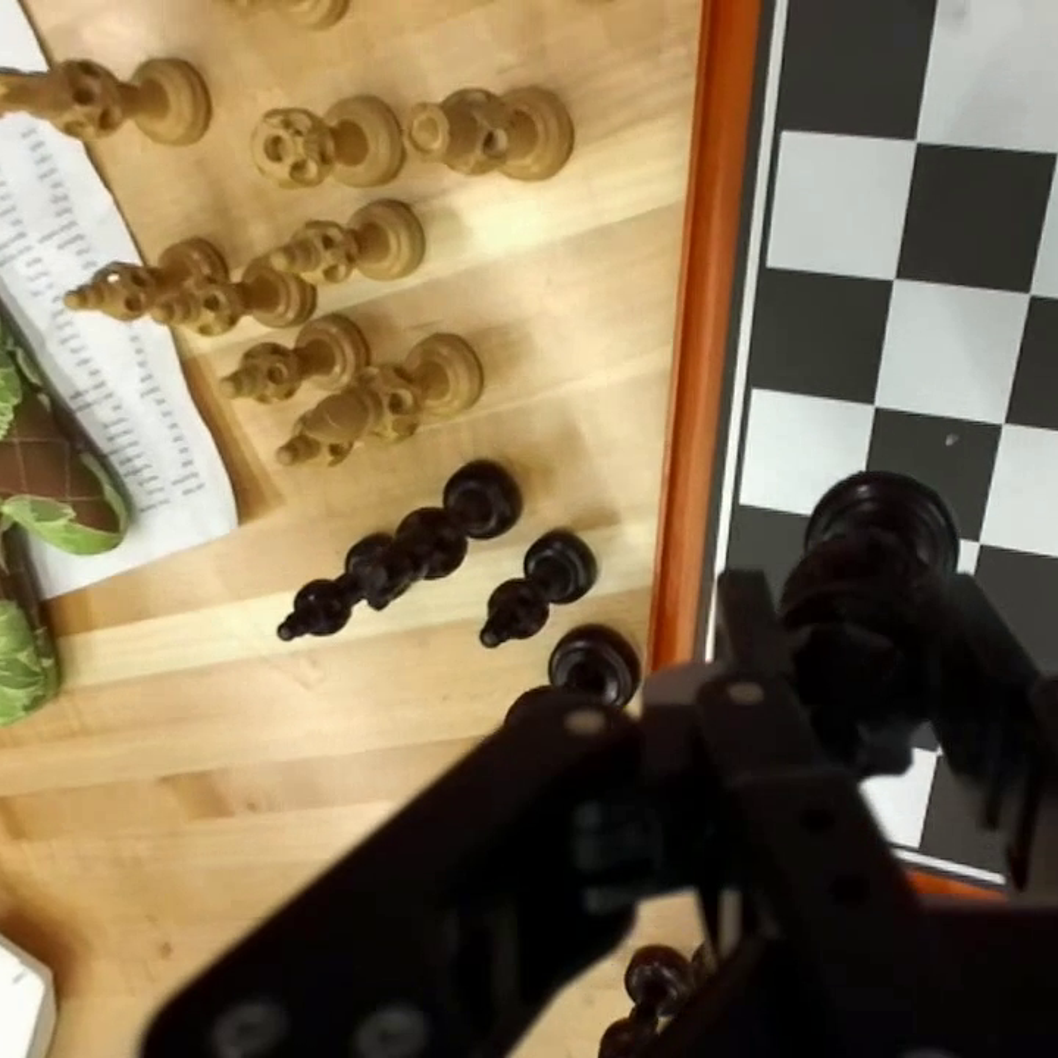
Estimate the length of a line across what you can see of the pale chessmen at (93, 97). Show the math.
Actual size ≈ 2.5 cm
Opposite edges: (93, 62), (93, 138)
Size in pixels = 138 − 62 = 76 px
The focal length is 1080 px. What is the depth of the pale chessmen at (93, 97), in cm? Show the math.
Distance = focal length × actual size / size in pixels = 1080 × 2.5 / 76 = 35.5 cm
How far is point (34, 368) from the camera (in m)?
0.451
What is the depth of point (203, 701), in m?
0.500
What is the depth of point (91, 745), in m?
0.533
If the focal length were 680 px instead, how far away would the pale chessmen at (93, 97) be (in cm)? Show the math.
Distance = focal length × actual size / size in pixels = 680 × 2.5 / 76 = 22.4 cm
